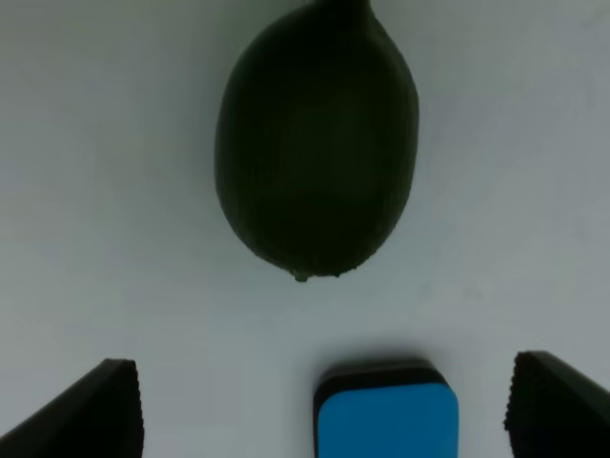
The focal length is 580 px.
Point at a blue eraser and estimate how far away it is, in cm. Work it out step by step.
Pixel: (396, 410)
Edge pixels: (315, 410), (457, 410)
Apparent span = 457 - 315 = 142 px
Real span: about 5.2 cm
Depth = focal length * real span / apparent span = 580 * 5.2 / 142 = 21.2 cm
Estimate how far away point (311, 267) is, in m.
0.15
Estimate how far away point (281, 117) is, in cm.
13.7
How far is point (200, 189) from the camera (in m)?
0.18
